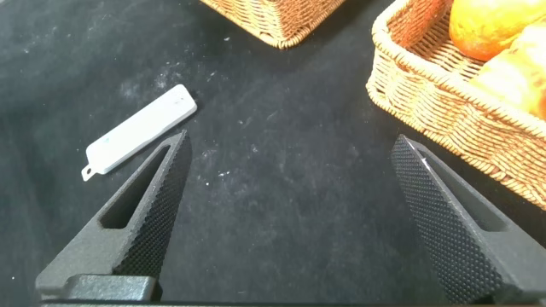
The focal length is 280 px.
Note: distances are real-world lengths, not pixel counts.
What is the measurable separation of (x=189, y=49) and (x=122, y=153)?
15.3 centimetres

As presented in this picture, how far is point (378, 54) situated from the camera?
216mm

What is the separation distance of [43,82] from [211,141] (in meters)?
0.298

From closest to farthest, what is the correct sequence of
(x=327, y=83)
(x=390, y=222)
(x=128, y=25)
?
(x=390, y=222) → (x=327, y=83) → (x=128, y=25)

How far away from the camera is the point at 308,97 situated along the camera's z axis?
10.73 inches

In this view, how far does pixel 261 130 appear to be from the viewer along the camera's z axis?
0.270 meters

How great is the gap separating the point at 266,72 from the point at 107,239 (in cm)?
25.5

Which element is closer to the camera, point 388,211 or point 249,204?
point 388,211

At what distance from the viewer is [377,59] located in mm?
222

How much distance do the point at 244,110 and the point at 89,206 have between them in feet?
0.612

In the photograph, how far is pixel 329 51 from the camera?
0.291 metres

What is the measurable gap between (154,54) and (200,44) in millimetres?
65

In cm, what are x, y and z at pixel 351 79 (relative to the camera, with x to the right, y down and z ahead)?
(7.8, -7.5, 27.0)

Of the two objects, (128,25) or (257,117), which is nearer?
(257,117)

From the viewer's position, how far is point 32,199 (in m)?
0.301

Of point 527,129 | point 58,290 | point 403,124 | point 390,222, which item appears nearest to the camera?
point 58,290

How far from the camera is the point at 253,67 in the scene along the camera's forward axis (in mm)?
306

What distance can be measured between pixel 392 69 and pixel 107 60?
363 mm

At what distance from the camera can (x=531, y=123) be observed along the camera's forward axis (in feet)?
0.488

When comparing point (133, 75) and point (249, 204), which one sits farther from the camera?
point (133, 75)

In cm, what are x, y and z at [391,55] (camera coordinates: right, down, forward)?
(8.4, -7.1, 19.2)

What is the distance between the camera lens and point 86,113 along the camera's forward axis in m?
0.341

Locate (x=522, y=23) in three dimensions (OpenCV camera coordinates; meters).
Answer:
(0.170, -0.090, 0.187)
